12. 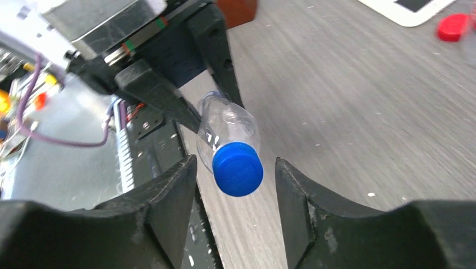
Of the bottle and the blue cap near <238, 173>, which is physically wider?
the bottle
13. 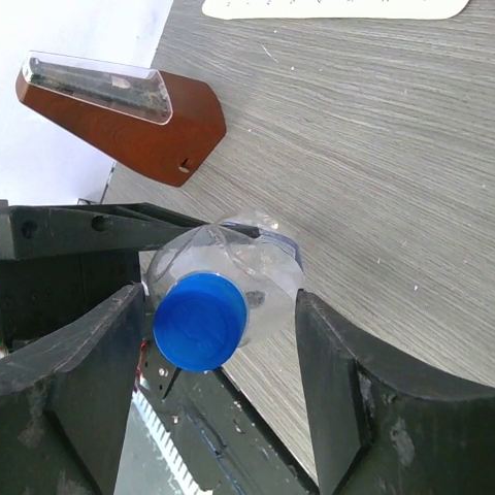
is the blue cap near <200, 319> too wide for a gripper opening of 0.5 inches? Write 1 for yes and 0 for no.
1
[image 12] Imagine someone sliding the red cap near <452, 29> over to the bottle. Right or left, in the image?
left
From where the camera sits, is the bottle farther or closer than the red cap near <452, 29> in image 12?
closer
